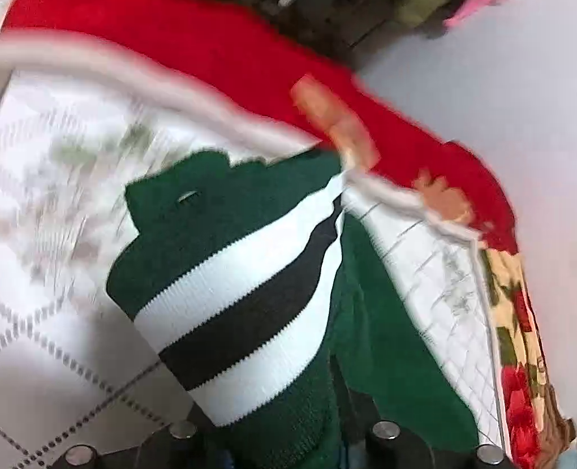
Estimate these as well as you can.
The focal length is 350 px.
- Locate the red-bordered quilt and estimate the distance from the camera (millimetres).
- x=223, y=42, 320 millimetres
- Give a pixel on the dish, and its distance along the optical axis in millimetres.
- I don't see the dish anywhere in the frame.
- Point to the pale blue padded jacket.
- I can't answer that: there isn't a pale blue padded jacket in the photo.
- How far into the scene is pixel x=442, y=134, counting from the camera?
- It's 1238 millimetres away.
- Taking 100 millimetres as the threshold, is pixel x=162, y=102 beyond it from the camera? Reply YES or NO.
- YES.
